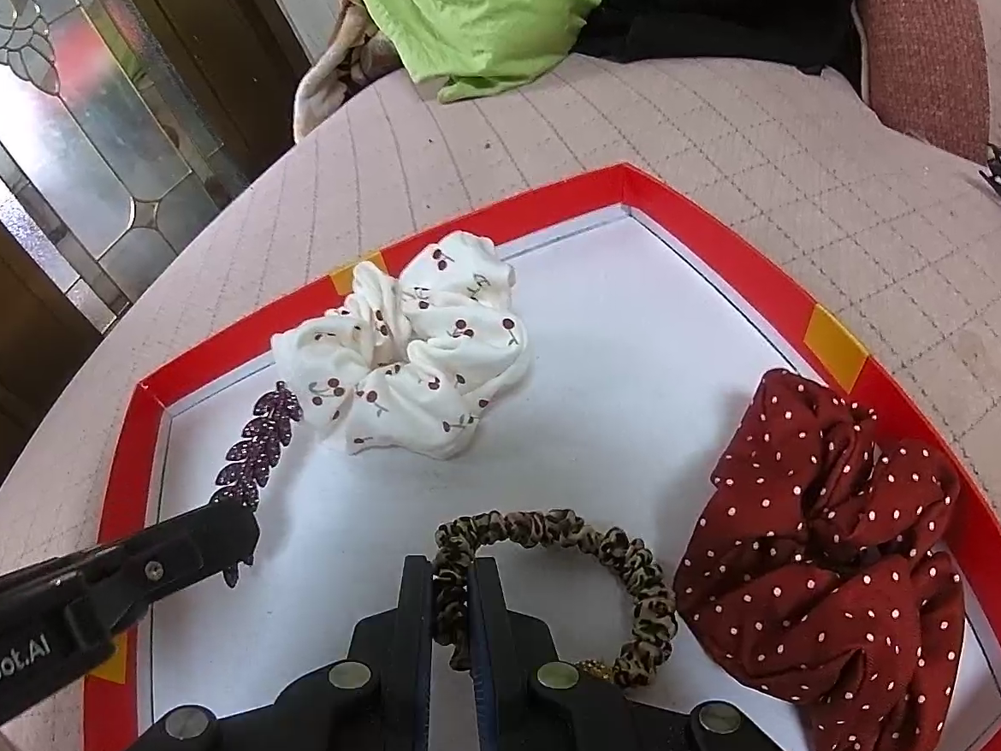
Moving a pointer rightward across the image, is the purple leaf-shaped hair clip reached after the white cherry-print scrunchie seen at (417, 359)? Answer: no
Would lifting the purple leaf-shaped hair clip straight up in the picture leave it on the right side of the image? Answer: no
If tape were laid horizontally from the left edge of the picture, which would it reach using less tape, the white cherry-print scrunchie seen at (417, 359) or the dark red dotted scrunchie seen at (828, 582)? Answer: the white cherry-print scrunchie
